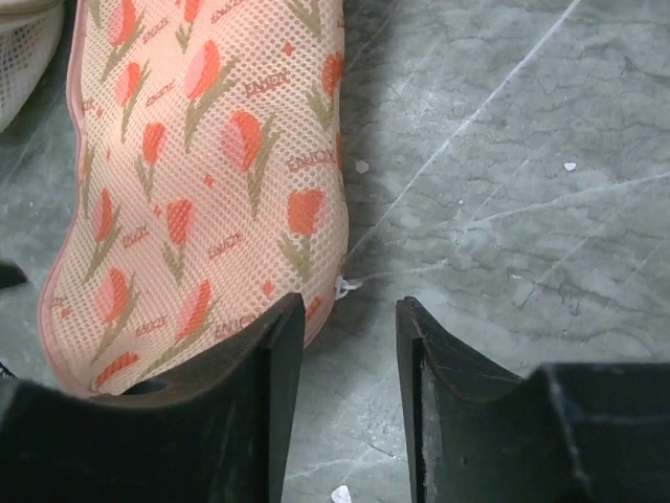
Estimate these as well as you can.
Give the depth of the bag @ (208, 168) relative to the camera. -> Approximately 221 mm.
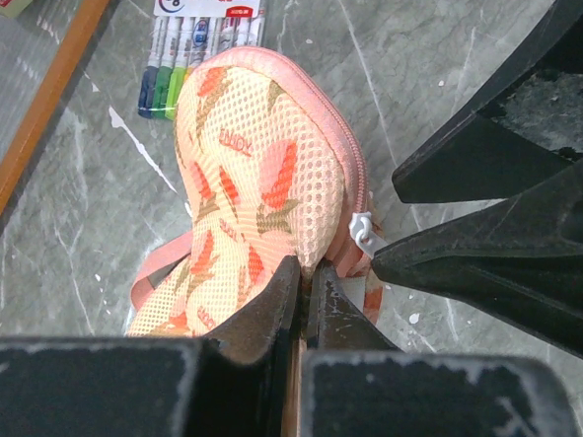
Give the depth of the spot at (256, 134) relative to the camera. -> Approximately 158 mm.
